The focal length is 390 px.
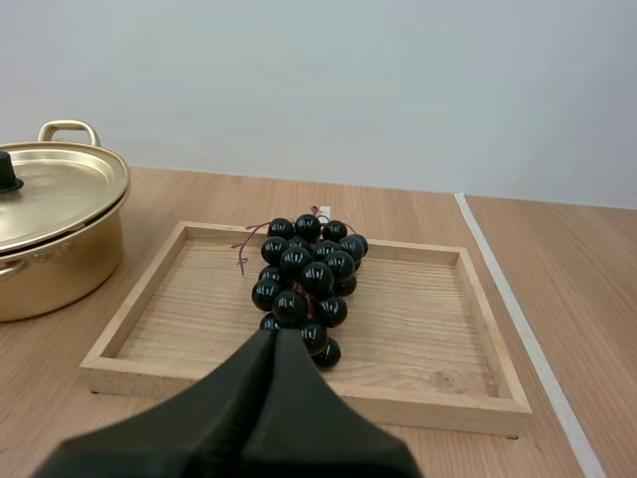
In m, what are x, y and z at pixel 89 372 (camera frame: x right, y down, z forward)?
(-0.135, 0.076, 0.222)

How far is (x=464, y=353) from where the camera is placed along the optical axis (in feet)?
0.871

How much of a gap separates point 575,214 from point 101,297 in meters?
0.502

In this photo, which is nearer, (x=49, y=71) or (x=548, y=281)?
(x=548, y=281)

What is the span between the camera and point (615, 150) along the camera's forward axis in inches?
16.91

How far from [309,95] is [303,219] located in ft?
0.597

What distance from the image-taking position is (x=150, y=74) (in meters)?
0.416

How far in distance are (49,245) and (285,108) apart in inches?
10.85

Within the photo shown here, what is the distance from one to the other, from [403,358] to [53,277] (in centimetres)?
24.5

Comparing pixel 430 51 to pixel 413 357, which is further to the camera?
pixel 430 51

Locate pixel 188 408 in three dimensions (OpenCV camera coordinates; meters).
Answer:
(-0.022, 0.028, 0.065)

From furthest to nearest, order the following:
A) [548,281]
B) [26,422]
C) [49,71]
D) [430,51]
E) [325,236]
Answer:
[49,71], [430,51], [548,281], [325,236], [26,422]

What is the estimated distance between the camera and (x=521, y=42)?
37.4 centimetres

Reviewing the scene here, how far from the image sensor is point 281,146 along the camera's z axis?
0.455m

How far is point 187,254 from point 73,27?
0.279m

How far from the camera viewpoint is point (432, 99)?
0.412 meters

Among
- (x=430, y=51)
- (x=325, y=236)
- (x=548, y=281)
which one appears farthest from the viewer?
(x=430, y=51)

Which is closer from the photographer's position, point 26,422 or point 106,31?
point 26,422

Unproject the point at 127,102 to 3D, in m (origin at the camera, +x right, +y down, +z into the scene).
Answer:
(-0.220, -0.161, 0.437)

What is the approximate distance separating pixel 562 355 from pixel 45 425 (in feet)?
1.109

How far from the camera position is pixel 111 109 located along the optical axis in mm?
443

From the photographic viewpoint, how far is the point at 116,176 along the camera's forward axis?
0.996 ft

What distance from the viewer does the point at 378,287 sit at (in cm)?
31.5
